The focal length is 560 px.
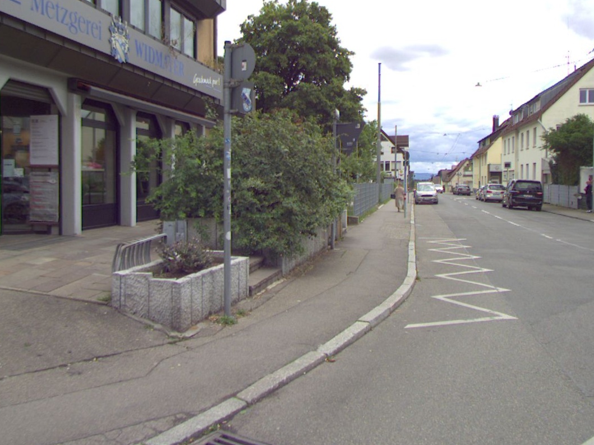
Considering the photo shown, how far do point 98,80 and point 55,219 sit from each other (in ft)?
8.50

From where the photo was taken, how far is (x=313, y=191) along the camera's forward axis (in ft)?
36.0

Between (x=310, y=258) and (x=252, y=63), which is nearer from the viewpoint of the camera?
(x=252, y=63)

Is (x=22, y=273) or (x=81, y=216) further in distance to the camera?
(x=81, y=216)

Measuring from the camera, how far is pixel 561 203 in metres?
40.3

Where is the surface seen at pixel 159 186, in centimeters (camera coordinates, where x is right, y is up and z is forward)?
(-250, 62, 994)

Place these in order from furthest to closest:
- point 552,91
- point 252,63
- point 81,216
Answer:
point 552,91 → point 81,216 → point 252,63

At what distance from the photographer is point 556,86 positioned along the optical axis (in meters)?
48.9

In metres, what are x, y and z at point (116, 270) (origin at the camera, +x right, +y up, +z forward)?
(-1.84, -0.47, 5.61)

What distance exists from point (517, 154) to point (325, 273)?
54391 mm

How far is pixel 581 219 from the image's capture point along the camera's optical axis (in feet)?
81.9

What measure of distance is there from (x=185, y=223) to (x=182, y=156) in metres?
1.08

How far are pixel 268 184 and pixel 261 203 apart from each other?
44cm

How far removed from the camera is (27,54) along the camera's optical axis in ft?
25.9

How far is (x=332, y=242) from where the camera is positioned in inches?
526

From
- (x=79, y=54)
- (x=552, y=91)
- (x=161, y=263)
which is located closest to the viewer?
(x=161, y=263)

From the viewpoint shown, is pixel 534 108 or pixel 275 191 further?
pixel 534 108

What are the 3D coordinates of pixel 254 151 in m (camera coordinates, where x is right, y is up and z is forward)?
(-0.72, 1.15, 9.22)

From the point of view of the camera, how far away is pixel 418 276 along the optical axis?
31.4 feet

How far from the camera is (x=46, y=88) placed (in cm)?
895

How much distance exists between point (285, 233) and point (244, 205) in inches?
31.0

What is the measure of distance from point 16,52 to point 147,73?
11.5 feet

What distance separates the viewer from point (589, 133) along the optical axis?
34.6m
